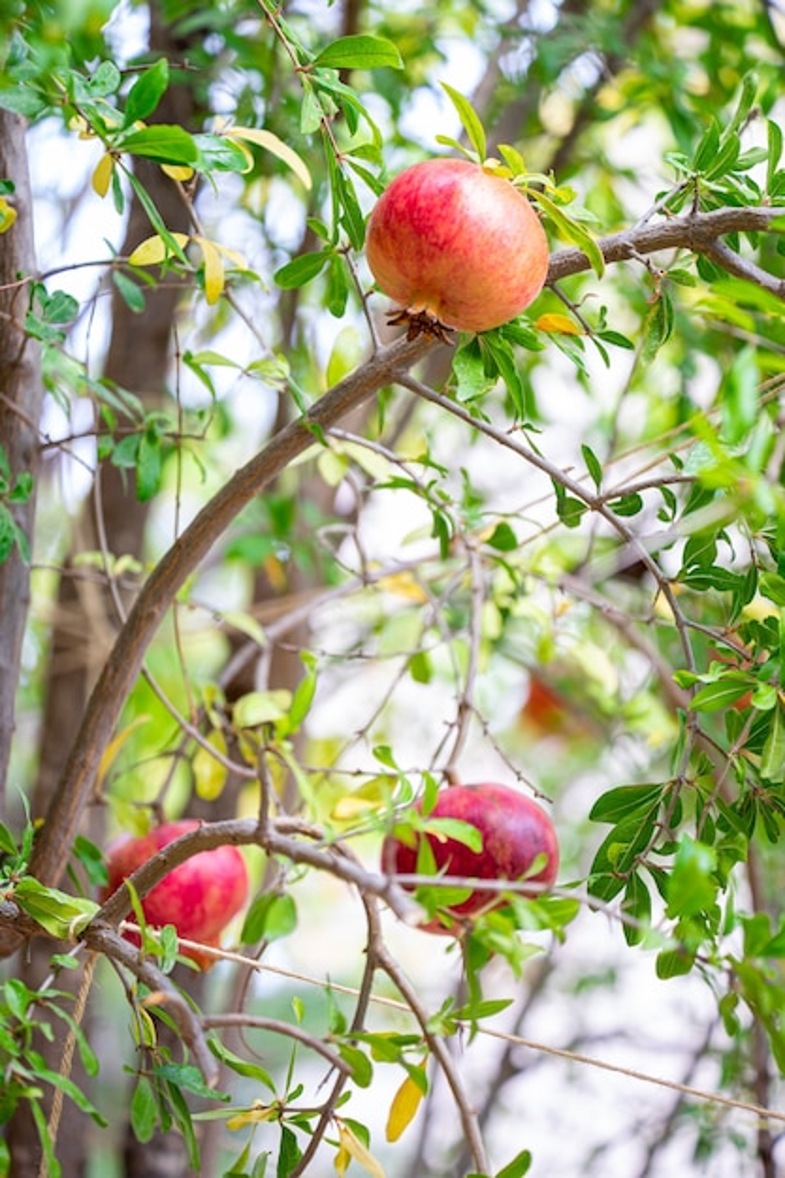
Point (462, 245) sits 894 millimeters from the camera.
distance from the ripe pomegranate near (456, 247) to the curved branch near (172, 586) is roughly 246 millimeters
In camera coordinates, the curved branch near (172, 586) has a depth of 1023 millimeters.
